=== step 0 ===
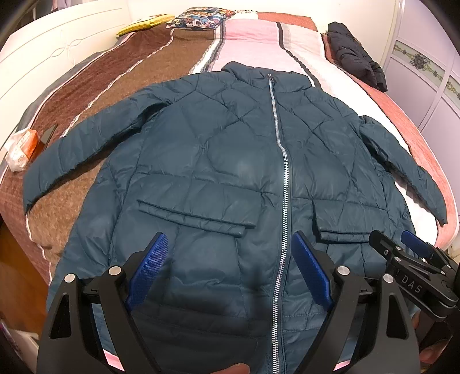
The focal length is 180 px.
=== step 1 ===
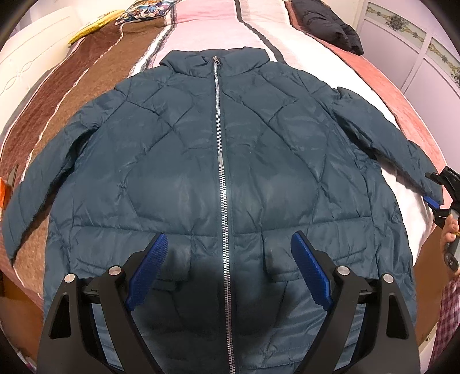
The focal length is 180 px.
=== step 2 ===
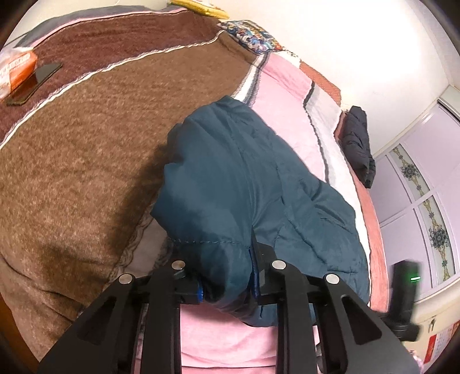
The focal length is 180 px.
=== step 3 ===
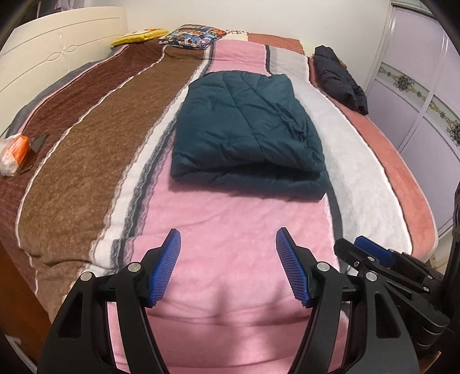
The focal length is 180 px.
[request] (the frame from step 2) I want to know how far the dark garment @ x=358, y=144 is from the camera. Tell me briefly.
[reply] I'd say 92.8 centimeters.
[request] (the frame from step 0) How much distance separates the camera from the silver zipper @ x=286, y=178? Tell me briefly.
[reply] It's about 21.4 centimeters away.
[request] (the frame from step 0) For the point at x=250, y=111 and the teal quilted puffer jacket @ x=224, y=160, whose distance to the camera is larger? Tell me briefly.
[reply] My answer is the point at x=250, y=111.
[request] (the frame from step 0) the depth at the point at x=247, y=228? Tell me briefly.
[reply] That's 18.4 centimeters.
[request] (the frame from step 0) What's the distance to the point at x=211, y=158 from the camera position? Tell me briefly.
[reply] Maybe 22.1 centimeters.
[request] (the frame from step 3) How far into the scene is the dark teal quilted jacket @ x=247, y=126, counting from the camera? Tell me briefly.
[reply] The depth is 23.5 centimeters.
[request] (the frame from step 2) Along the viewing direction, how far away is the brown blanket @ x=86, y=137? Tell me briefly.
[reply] Approximately 18.2 centimeters.
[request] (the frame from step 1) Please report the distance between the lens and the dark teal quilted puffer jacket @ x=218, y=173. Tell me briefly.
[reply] The depth is 18.8 centimeters.
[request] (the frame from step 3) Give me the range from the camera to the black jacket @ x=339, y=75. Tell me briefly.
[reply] 82.9 centimeters or so.
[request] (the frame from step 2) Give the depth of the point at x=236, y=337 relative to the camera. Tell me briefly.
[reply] It's roughly 16.9 centimeters from the lens.
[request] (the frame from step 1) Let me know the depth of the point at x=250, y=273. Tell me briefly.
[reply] Somewhere near 15.6 centimeters.
